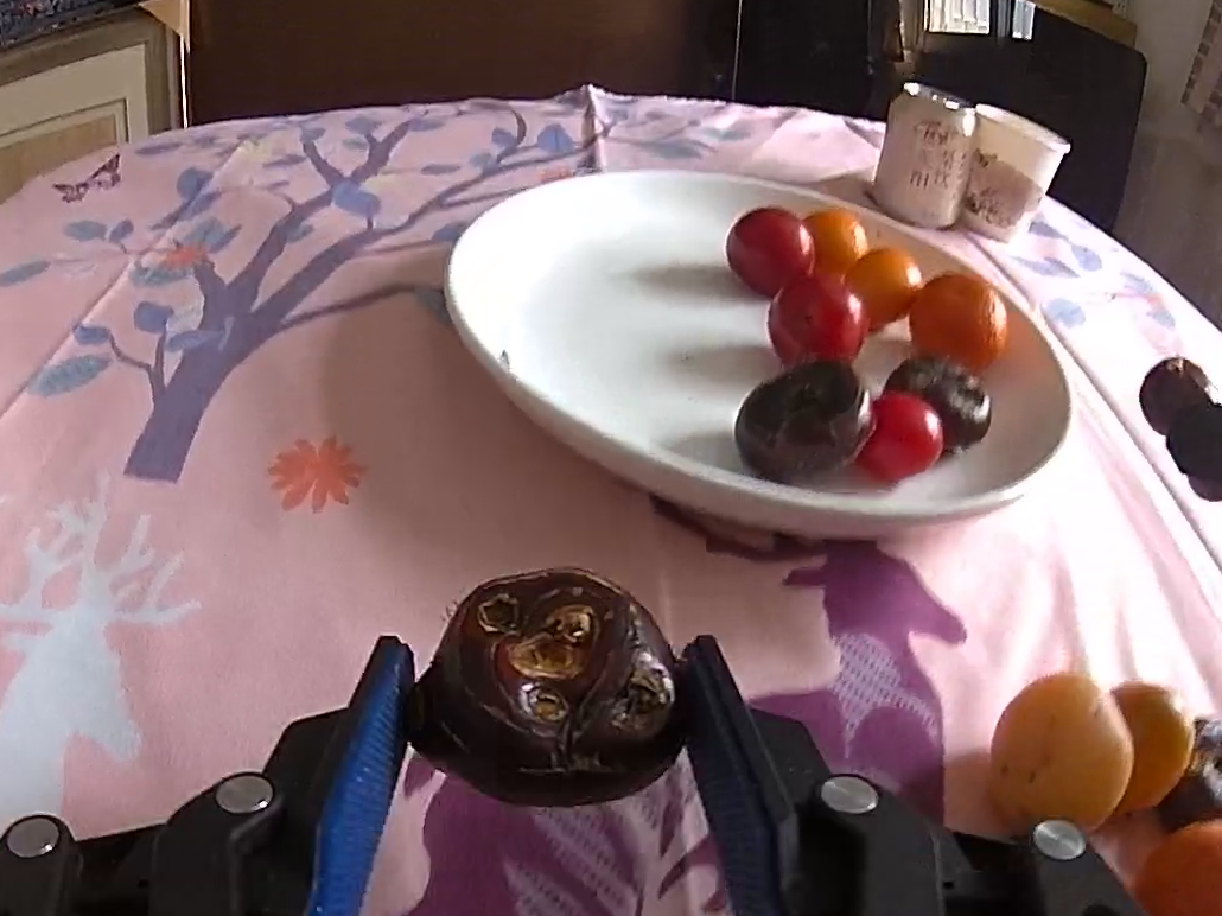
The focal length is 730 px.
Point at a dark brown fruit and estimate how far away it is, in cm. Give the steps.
Pixel: (554, 686)
Edge pixels: (418, 701), (676, 678)
Size in the image = sqrt((676 - 418)**2 + (701 - 678)**2) = 259 px
Actual size ~ 4.0 cm
Distance = focal length * actual size / size in the image = 730 * 4.0 / 259 = 11.3 cm
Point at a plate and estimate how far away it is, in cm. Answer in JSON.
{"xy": [589, 287], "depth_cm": 31.1}
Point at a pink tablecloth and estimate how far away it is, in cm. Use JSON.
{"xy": [78, 526], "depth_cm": 20.7}
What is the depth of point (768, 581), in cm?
20.6
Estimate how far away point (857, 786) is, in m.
0.08
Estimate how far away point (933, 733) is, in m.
0.17
